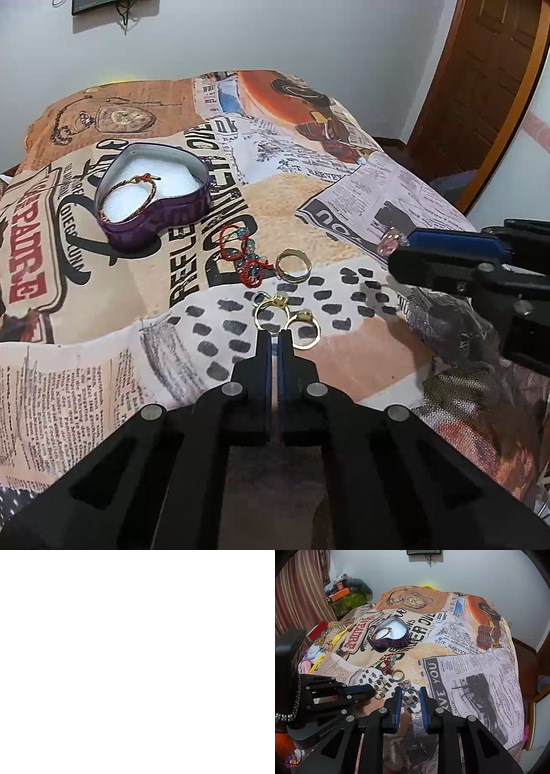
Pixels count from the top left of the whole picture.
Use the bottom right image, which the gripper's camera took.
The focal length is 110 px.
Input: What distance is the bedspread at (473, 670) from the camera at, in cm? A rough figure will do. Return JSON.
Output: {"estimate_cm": 20}
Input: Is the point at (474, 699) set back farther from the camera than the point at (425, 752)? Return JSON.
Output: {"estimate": true}
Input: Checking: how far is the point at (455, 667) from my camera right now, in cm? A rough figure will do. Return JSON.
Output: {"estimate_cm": 21}
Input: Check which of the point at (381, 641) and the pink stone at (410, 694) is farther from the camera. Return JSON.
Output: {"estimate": "point at (381, 641)"}
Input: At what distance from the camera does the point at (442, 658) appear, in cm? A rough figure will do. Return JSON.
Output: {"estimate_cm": 21}
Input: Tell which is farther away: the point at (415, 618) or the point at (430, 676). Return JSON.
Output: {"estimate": "point at (415, 618)"}
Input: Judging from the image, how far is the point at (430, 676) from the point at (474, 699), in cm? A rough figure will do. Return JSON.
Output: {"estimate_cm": 10}
